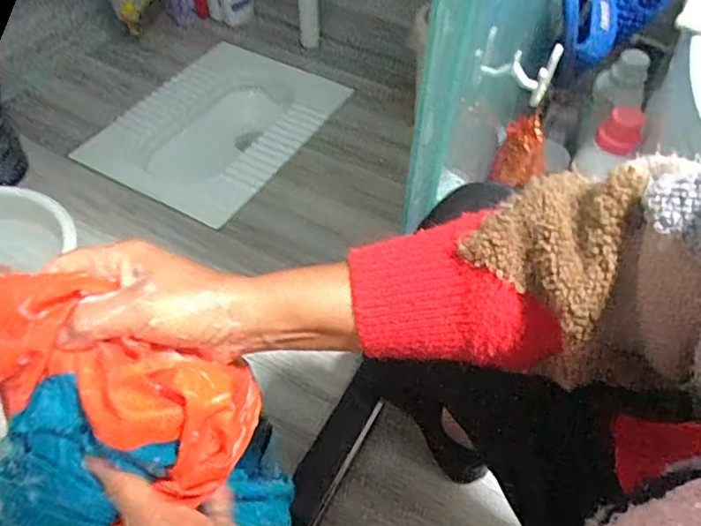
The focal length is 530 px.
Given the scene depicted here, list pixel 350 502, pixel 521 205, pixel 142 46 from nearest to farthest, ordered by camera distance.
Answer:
pixel 521 205
pixel 350 502
pixel 142 46

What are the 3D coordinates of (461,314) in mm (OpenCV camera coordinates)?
(63, 29, 302)

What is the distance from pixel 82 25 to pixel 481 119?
3.502 feet

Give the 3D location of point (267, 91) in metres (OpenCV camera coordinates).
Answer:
(-0.222, -0.462, 1.432)

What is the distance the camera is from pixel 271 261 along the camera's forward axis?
103.3cm

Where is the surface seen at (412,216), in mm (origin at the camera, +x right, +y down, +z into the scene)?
(74, -55, 636)

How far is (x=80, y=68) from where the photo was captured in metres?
1.33

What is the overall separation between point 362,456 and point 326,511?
8.7cm

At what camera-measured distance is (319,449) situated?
2.483ft

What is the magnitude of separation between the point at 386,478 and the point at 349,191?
63.0cm

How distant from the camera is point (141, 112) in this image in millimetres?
1381

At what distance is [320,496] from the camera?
2.402ft

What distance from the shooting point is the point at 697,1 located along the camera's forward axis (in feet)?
2.17

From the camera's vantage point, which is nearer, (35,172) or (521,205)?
(521,205)

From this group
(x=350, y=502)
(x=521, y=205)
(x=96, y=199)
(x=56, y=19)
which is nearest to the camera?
(x=521, y=205)

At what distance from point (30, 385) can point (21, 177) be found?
1.00m

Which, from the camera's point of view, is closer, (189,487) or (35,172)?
(189,487)

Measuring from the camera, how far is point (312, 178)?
120.3 cm

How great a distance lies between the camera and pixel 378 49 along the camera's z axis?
142.4 centimetres

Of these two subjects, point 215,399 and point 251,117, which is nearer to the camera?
point 215,399

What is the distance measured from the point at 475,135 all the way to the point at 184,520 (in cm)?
71.7

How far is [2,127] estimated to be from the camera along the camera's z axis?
1070mm

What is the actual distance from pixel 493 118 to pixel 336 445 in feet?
1.75
